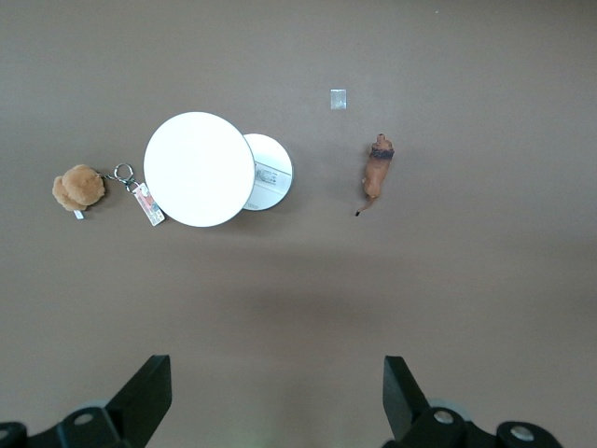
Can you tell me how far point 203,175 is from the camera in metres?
0.371

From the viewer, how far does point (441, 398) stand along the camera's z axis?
643mm

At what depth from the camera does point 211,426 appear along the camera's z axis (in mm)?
672

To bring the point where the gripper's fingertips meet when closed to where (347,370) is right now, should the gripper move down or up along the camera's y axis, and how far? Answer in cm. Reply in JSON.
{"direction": "down", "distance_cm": 19.0}

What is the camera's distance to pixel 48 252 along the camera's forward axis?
62.8 centimetres

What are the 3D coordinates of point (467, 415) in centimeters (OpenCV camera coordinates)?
(29.9, 33.8, 64.5)

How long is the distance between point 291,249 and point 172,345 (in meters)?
0.281

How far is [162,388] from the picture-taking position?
0.468ft

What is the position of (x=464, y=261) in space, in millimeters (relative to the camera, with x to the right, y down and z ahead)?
(271, 56, 601)

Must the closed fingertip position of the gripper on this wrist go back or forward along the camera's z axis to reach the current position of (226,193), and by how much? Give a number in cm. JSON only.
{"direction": "forward", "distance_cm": 20.9}

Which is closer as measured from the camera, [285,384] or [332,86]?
[332,86]

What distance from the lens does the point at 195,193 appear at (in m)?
0.375

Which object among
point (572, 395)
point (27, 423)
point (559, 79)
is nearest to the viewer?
point (559, 79)

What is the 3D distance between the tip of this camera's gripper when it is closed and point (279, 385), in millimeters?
536

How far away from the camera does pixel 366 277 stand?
61.2cm

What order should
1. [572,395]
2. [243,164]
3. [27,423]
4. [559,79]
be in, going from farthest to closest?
1. [27,423]
2. [572,395]
3. [559,79]
4. [243,164]

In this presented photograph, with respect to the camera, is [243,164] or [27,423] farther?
[27,423]

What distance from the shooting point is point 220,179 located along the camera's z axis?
37.1 centimetres

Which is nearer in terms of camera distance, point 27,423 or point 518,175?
point 518,175

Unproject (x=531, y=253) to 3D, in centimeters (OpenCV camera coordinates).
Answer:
(38.1, 4.2, 59.4)

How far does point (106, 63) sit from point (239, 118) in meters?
0.229

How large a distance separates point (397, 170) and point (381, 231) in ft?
0.333

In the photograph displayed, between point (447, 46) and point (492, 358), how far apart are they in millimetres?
524

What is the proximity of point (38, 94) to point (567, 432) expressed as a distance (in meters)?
1.078

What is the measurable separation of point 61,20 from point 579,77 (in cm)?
80.7

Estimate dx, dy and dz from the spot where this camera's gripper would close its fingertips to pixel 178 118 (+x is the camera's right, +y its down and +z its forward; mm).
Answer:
(-113, -173, 198)

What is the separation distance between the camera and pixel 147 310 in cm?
63.8
